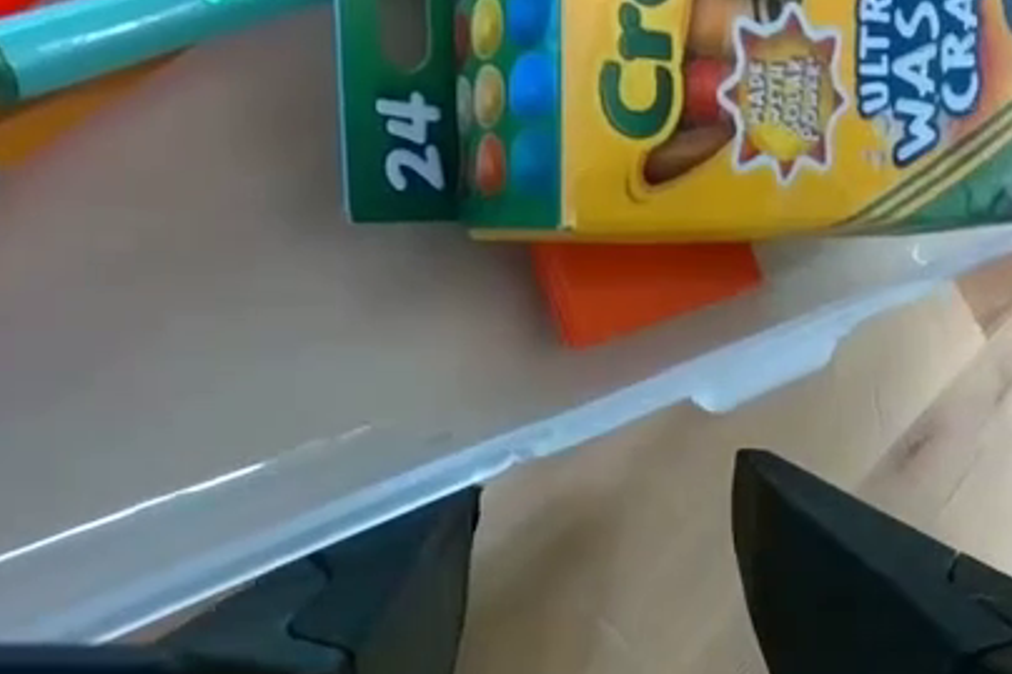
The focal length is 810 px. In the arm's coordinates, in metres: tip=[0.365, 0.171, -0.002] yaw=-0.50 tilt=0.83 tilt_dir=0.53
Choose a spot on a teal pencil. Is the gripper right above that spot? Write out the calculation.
Teal pencil: at (111, 28)
Spot straight below the gripper: (560, 503)
Error right in the picture ≈ -0.068 m
Error up in the picture ≈ 0.045 m
Picture right, in the arm's axes = (cos(yaw), sin(yaw)) = (cos(-0.50), sin(-0.50)) = (0.878, -0.479)
Picture up, in the arm's axes = (-sin(yaw), cos(yaw)) = (0.479, 0.878)
Move = error right · picture right + error up · picture up = -0.068 · (0.878, -0.479) + 0.045 · (0.479, 0.878) = (-0.038, 0.072) m
Target = tip + move = (0.365, 0.171) + (-0.038, 0.072) = (0.327, 0.243) m
Distance to move = √((-0.038)² + 0.072²) = 0.081 m
Lined up (within 0.02 m)? 0.081 ≥ 0.02, so no
